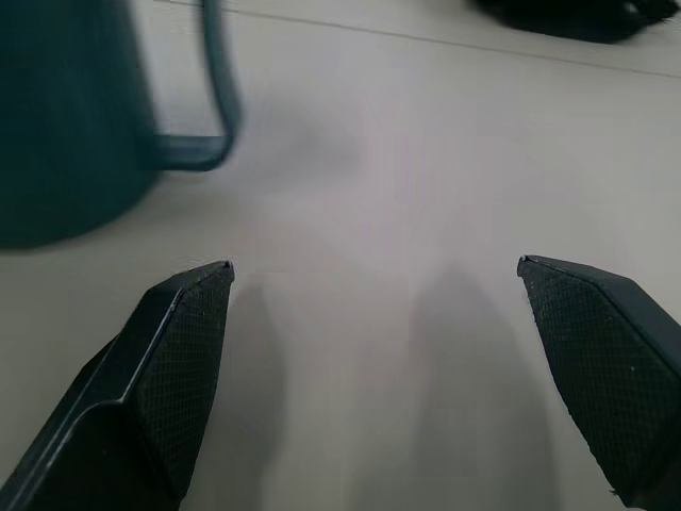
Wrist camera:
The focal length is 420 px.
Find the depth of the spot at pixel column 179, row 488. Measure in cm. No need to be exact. 7 cm.
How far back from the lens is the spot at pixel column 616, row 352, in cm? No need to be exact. 7 cm.
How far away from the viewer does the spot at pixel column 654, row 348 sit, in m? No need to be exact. 0.06 m.
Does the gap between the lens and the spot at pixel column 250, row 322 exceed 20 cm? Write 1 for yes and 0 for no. 0
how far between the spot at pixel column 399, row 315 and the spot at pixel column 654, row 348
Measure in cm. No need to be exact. 6 cm.
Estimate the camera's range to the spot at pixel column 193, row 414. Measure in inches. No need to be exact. 3 in.
